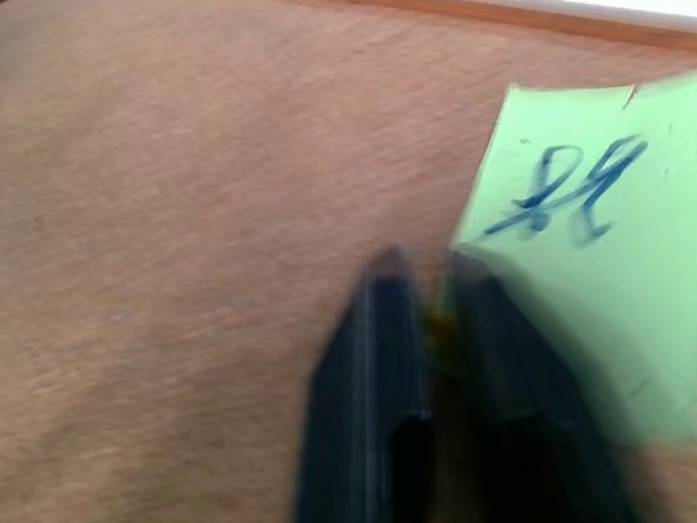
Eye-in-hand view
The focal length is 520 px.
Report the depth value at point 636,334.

0.09 metres

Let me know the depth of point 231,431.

0.09 metres

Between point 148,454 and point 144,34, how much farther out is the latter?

0.11 metres

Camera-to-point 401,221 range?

0.12 metres

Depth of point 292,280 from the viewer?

0.11 metres

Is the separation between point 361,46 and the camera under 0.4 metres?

Yes

